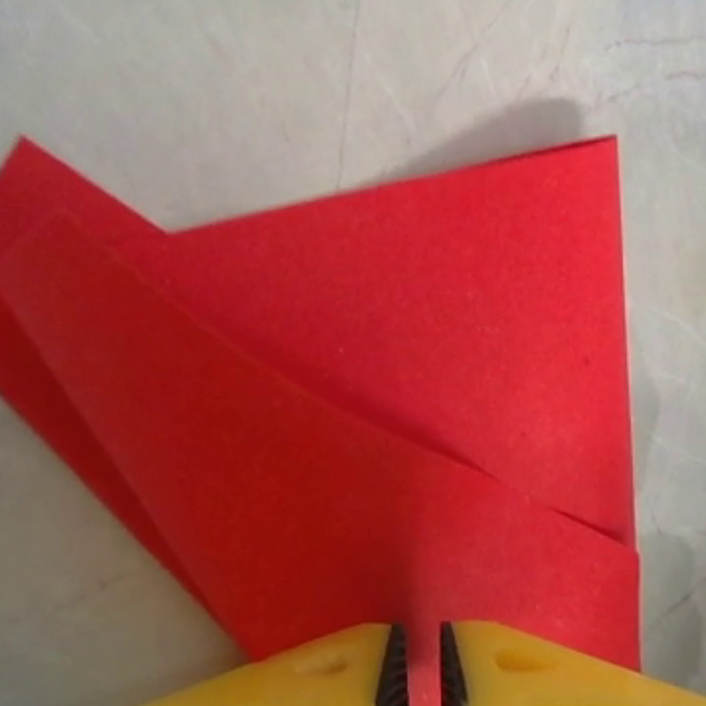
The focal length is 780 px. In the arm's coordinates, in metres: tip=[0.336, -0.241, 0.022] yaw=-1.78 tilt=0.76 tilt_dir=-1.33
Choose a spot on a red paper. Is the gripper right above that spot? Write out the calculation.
Red paper: pixel (349, 404)
Going straight down, the gripper lands at: (412, 655)
Gap right in the picture ≈ -0.009 m
Gap up in the picture ≈ 0.032 m
Picture right, in the arm's axes = (cos(yaw), sin(yaw)) = (cos(-1.78), sin(-1.78)) = (-0.208, -0.978)
Picture up, in the arm's axes = (-sin(yaw), cos(yaw)) = (0.978, -0.208)
Move = gap right × picture right + gap up × picture up = -0.009 × (-0.208, -0.978) + 0.032 × (0.978, -0.208) = (0.033, 0.002) m
Target = tip + move = (0.336, -0.241) + (0.033, 0.002) = (0.369, -0.239) m
Length of the move = √(0.033² + 0.002²) = 0.033 m
Lined up (within 0.02 m)? 0.033 ≥ 0.02, so no
